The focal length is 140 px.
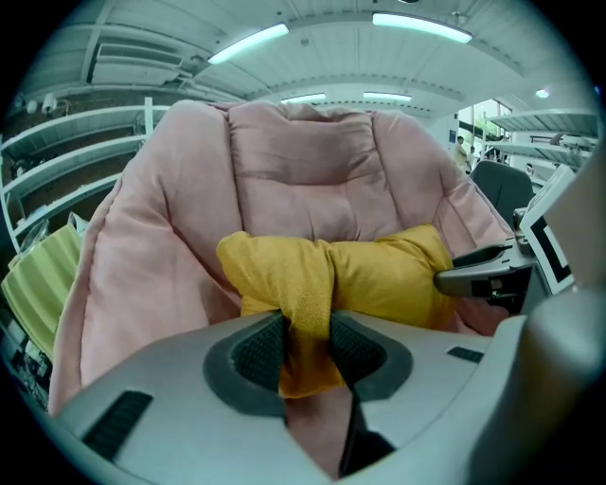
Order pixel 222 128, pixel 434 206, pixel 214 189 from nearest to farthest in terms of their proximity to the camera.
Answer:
pixel 214 189 → pixel 222 128 → pixel 434 206

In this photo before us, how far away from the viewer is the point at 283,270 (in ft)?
0.327

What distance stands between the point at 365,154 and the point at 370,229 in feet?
0.580

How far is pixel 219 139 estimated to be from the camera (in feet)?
0.645

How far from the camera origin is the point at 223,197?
0.643 feet

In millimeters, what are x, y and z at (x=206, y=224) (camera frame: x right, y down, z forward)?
(-130, -20, 168)

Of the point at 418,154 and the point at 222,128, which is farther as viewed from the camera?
the point at 418,154

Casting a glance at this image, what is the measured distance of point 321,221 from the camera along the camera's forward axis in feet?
0.904

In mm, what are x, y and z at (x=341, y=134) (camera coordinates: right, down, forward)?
(77, -227, 260)

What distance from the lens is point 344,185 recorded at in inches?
12.12

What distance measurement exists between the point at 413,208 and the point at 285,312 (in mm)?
335

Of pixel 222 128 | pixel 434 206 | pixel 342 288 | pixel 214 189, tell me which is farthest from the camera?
pixel 434 206

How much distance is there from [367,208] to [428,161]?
186 mm

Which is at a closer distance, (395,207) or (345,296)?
(345,296)

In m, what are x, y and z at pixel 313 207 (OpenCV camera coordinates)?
(0.017, -0.063, 0.275)

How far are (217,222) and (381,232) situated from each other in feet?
0.994

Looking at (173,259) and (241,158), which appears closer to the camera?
(173,259)

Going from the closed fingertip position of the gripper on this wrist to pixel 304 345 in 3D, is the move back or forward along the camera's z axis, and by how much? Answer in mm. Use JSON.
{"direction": "back", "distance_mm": 19}

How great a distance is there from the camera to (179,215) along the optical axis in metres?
0.141

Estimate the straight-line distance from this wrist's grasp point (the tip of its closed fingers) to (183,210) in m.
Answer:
0.184

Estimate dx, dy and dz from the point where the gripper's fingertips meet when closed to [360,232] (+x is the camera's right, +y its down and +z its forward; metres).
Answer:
(0.110, -0.070, 0.186)

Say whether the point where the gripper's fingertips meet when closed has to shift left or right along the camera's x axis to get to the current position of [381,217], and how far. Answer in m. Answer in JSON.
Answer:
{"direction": "right", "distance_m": 0.157}

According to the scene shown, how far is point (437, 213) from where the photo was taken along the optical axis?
245mm

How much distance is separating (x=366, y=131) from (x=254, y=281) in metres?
0.401

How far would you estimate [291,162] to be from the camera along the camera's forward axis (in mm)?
256

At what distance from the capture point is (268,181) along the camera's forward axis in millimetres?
252

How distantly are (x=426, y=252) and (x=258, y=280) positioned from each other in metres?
0.178
